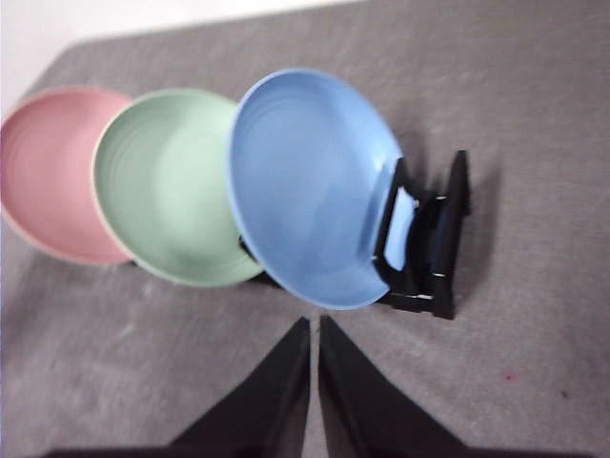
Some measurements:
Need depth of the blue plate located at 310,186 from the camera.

14.3 inches

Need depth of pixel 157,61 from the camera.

30.1 inches

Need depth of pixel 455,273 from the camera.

15.0 inches

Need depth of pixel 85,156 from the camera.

18.8 inches

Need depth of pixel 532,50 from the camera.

19.5 inches

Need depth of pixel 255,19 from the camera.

29.1 inches

